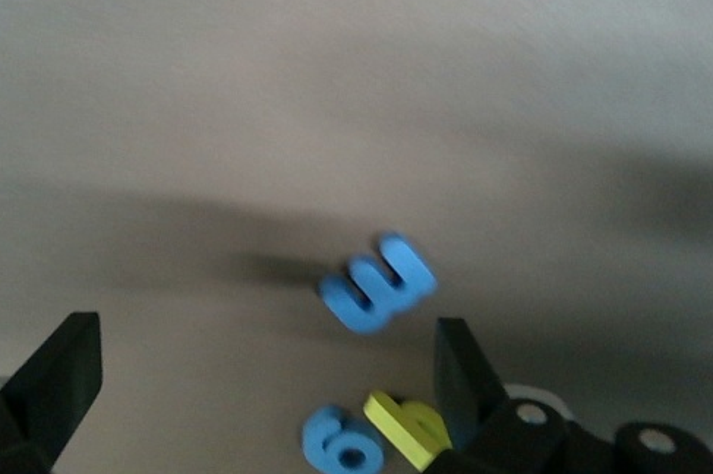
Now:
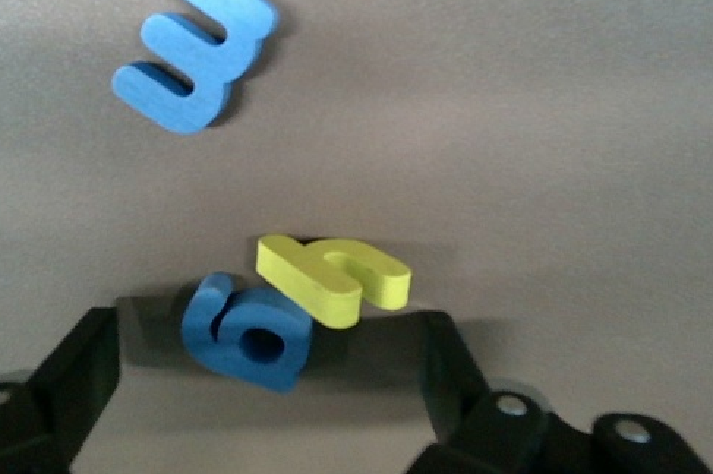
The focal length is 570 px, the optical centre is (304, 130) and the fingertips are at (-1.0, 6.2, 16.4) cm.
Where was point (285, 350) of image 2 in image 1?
[365, 463]
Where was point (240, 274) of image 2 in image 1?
[350, 409]
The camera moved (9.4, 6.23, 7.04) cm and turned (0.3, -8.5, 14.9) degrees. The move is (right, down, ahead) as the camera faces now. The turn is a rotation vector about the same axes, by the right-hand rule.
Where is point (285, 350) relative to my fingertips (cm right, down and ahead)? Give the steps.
Same point in image 1: (365, 463)
Lens distortion: small
Without the rotation = (365, 463) rotated by (-0.3, 8.5, -14.9) degrees = (541, 441)
Disparity in x = 541 - 285 = 256 px
Pixels from centre = 541 - 304 = 237 px
Depth = (focal length * move right - pixels from centre * move ahead) / disparity = (570 * 9.4 - 237 * 7.04) / 256 = (5358 - 1668.48) / 256 = 3689.52 / 256 = 14.4 cm
Right of the camera = (x - centre x) * depth / focal length = (285 - 304) * 14.4 / 570 = -0.5 cm
Down from the camera = (y - centre y) * depth / focal length = (350 - 130) * 14.4 / 570 = 5.6 cm
Offset = (right, down, depth) - fingertips = (-0.5, 5.6, 14.4) - (-1.0, 6.2, 16.4) = (0.5, -0.6, -2.0) cm
Between the fingers? yes
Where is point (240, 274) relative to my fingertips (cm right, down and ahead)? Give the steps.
Same point in image 1: (350, 409)
Lens distortion: small
Without the rotation = (350, 409) rotated by (-0.3, 8.5, -14.9) degrees = (510, 389)
Disparity in x = 510 - 240 = 270 px
Pixels from centre = 510 - 304 = 206 px
Depth = (focal length * move right - pixels from centre * move ahead) / disparity = (570 * 9.4 - 206 * 7.04) / 270 = (5358 - 1450.24) / 270 = 3907.76 / 270 = 14.5 cm
Right of the camera = (x - centre x) * depth / focal length = (240 - 304) * 14.5 / 570 = -1.6 cm
Down from the camera = (y - centre y) * depth / focal length = (274 - 130) * 14.5 / 570 = 3.7 cm
Offset = (right, down, depth) - fingertips = (-1.6, 3.7, 14.5) - (-1.0, 6.2, 16.4) = (-0.6, -2.5, -1.9) cm
Between the fingers? no
